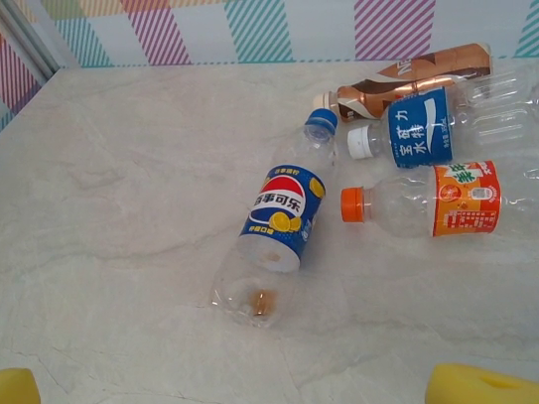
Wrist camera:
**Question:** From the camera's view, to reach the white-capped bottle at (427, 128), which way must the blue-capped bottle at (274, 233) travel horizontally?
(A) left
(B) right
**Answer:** B

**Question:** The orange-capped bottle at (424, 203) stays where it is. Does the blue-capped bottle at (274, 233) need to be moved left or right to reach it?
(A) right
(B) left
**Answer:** A

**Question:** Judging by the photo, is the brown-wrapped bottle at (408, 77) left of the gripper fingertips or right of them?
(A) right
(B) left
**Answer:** A

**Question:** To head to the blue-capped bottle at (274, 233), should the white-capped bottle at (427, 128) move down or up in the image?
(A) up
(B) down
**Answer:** B

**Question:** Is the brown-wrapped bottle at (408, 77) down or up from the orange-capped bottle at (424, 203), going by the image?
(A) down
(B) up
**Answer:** B

